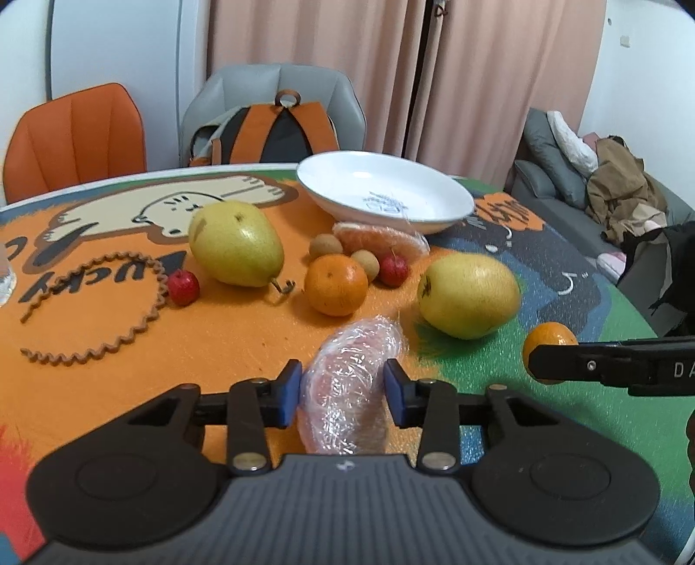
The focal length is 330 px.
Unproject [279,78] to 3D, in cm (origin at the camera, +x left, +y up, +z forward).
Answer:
(17.3, 56.8, 72.5)

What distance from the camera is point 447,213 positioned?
1.156 ft

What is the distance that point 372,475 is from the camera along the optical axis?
0.180 ft

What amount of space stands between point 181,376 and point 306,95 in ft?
2.562

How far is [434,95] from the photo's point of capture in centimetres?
136.4

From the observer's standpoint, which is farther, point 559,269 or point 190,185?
point 190,185

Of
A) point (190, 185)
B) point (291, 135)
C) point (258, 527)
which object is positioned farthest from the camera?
point (291, 135)

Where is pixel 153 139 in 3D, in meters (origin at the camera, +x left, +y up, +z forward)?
(0.607, 0.477, 0.817)

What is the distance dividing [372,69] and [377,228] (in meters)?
1.403

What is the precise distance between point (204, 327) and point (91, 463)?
161 millimetres

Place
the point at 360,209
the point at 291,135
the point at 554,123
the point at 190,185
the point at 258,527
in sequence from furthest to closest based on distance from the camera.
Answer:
the point at 554,123 > the point at 291,135 > the point at 190,185 > the point at 360,209 > the point at 258,527

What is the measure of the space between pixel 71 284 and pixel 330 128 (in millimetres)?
623

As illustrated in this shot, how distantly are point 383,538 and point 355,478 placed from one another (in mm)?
16

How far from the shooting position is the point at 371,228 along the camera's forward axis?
0.258 metres

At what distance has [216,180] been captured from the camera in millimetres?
391

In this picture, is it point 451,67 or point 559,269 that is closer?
point 559,269

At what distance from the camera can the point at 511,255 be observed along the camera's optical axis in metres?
0.334

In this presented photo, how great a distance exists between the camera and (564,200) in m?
1.615

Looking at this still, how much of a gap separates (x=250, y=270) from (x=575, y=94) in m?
2.581

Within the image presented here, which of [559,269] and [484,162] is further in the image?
[484,162]

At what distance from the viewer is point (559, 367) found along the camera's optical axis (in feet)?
0.437

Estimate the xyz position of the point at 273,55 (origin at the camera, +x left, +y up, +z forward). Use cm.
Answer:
(30.7, 102.7, 112.1)

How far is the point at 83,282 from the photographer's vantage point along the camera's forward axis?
0.214 meters
